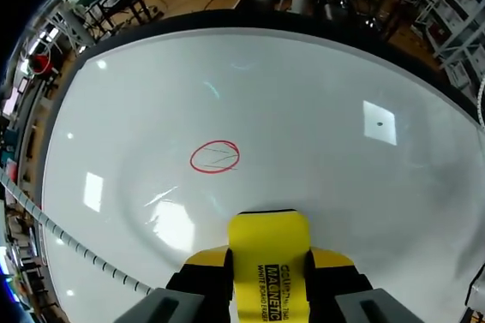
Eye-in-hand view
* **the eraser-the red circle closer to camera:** eraser
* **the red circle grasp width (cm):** 2.5
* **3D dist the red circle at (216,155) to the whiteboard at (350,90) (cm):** 13.5
